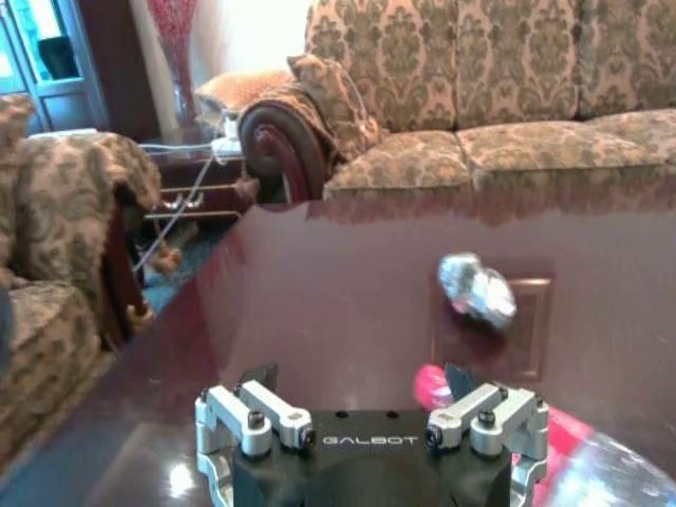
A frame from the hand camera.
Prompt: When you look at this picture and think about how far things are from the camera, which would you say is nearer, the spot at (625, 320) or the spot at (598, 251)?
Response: the spot at (625, 320)

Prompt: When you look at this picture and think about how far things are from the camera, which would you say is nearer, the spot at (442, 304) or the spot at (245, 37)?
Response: the spot at (442, 304)

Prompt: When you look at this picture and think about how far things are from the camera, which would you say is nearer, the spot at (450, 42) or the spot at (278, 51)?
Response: the spot at (450, 42)

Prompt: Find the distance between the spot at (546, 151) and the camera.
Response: around 1106 mm

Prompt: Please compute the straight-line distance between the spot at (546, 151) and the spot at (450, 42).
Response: around 699 mm

